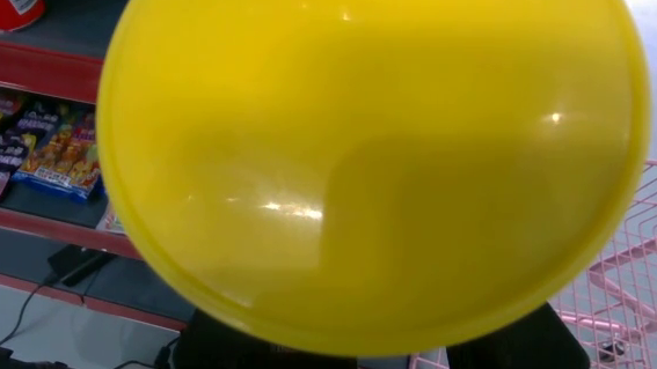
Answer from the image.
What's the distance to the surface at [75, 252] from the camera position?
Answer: 1058 mm
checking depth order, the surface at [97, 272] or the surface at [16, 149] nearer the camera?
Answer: The surface at [16, 149]
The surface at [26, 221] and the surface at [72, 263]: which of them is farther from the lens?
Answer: The surface at [72, 263]
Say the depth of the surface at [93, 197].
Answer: 717 mm
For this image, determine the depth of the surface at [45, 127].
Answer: 791 mm
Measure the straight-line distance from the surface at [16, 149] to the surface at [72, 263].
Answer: 408 mm
